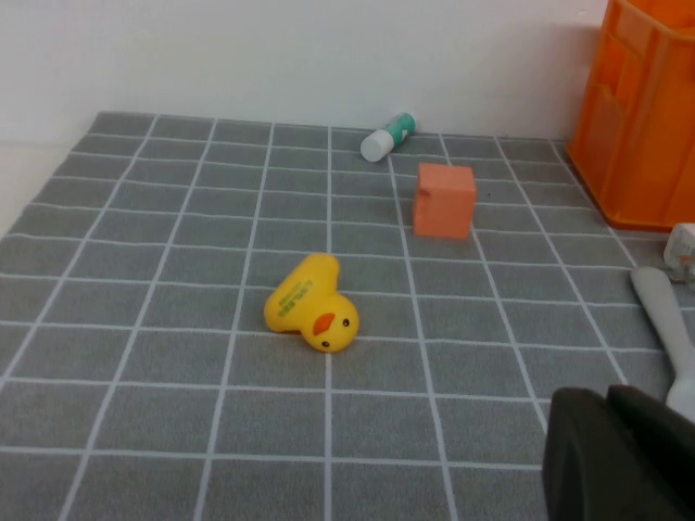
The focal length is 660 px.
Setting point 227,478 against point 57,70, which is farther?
point 57,70

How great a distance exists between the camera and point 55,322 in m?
0.339

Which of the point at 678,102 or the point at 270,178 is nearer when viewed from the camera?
the point at 678,102

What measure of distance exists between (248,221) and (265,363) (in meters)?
0.138

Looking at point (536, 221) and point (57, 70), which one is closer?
point (536, 221)

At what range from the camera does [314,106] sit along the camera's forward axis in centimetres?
57.2

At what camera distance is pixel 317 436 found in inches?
11.34

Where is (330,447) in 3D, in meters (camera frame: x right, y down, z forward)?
(-0.006, 0.074, 0.284)

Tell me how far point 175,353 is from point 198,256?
8.7cm

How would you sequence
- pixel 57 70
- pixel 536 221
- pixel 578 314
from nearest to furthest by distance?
pixel 578 314, pixel 536 221, pixel 57 70

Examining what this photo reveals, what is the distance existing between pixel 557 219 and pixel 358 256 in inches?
6.06

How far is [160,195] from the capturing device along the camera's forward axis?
0.456 m

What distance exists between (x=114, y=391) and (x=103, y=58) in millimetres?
351

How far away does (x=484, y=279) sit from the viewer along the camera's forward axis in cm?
39.7

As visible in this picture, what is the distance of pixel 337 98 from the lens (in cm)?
56.8

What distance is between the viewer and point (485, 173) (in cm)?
52.2

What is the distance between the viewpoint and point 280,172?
0.499m

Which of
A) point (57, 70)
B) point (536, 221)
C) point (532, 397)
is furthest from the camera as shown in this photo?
point (57, 70)

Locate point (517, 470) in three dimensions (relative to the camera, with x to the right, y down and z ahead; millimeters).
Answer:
(73, 83, 280)

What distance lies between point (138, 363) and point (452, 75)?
0.371 m

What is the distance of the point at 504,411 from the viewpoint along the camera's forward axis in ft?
1.009

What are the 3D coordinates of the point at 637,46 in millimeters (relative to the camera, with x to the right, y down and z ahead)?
(192, -150, 433)

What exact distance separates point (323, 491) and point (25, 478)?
0.117 metres
